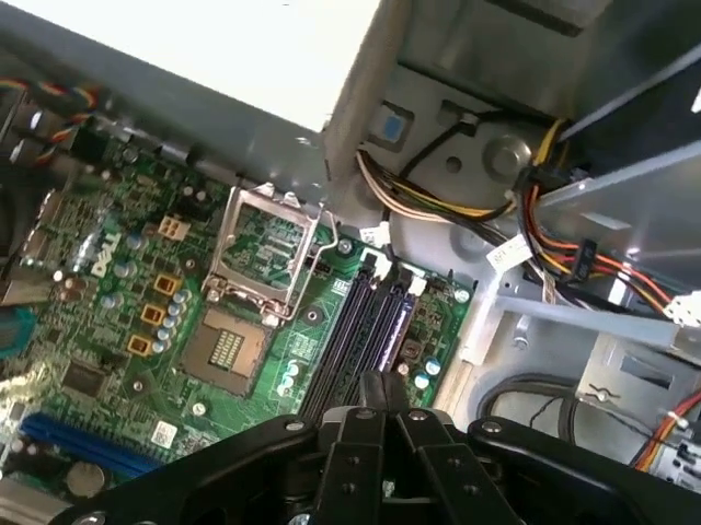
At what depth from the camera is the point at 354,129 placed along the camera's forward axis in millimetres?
168

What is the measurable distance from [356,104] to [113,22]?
70 millimetres

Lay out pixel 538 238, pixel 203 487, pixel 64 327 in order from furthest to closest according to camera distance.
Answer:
pixel 64 327
pixel 538 238
pixel 203 487

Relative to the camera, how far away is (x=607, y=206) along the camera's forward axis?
0.174 metres

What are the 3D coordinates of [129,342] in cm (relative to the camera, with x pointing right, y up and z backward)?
(-12.1, -4.1, -23.5)

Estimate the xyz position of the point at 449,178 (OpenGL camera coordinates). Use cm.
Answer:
(5.8, 5.3, -25.6)

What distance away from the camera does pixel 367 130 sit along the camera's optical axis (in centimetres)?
23.6

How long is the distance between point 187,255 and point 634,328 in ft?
0.695

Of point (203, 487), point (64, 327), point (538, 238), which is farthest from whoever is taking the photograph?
point (64, 327)

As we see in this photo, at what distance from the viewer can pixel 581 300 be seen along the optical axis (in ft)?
0.774

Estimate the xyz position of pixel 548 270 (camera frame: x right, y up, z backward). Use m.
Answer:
(0.103, -0.002, -0.226)

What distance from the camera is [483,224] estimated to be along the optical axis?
0.811ft

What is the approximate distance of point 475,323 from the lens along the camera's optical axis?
0.253 meters

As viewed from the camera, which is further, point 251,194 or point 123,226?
point 123,226

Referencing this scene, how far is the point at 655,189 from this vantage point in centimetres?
14.3

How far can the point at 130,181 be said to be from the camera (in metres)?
0.242

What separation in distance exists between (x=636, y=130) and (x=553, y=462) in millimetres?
119

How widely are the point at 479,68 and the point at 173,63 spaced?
0.582ft

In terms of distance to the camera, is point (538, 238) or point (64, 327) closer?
point (538, 238)

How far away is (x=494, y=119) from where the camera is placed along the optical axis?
0.257 m

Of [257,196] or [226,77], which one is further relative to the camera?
[257,196]

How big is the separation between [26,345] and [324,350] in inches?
6.60

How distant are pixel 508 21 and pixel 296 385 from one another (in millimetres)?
206
